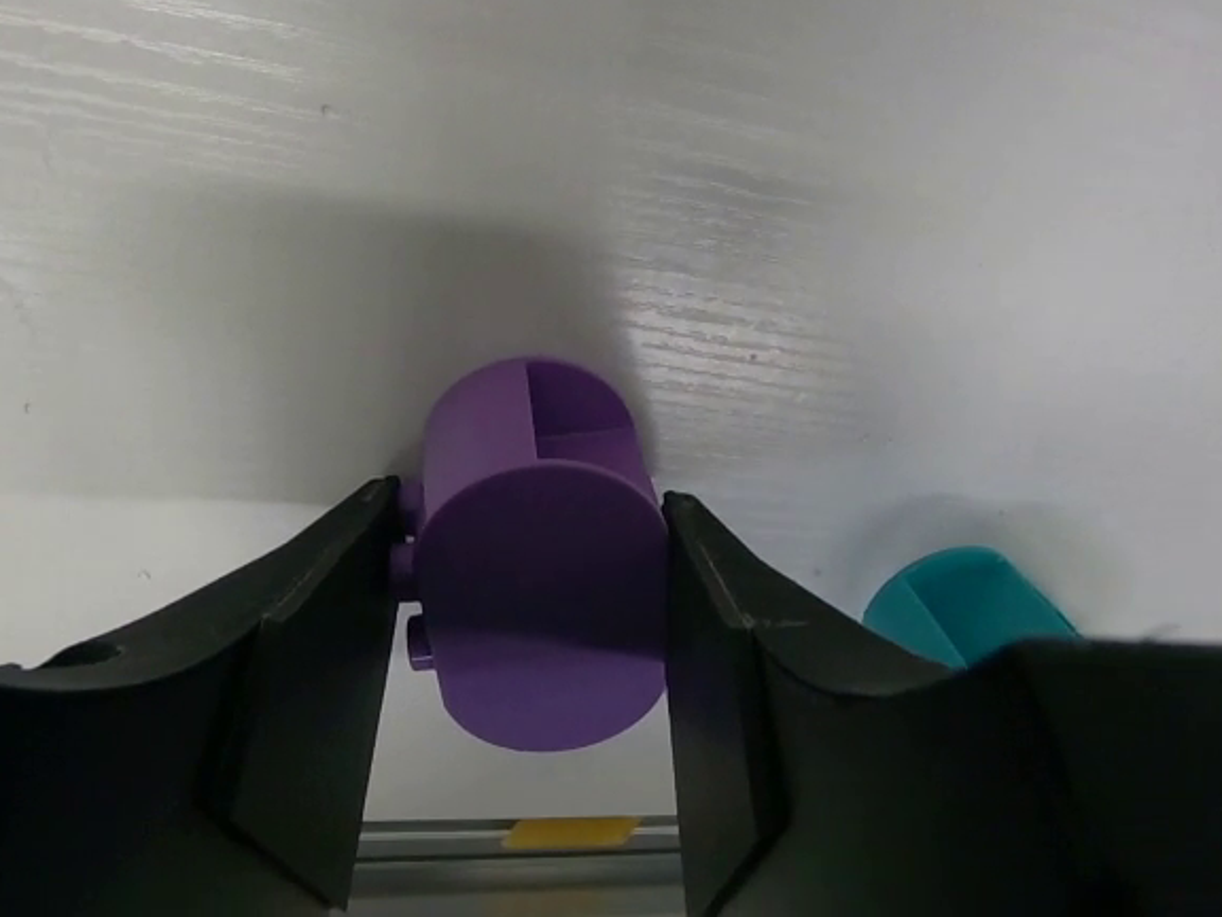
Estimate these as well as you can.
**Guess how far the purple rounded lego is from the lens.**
5 in

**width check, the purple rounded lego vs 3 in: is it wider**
no

